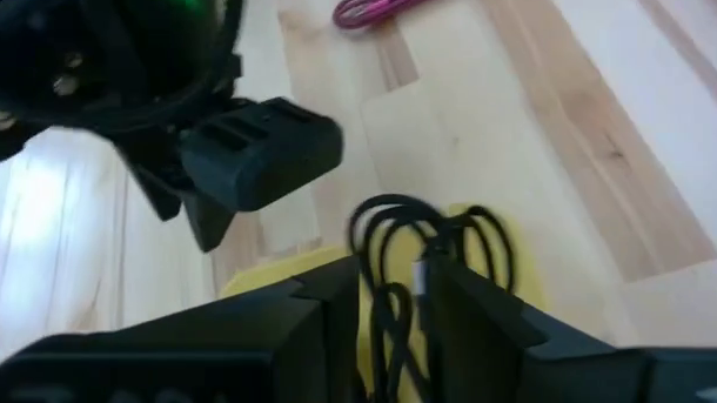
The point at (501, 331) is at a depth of 6.2 cm.
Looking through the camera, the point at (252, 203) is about 11.9 cm away.
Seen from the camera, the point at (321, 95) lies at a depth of 26.0 cm.
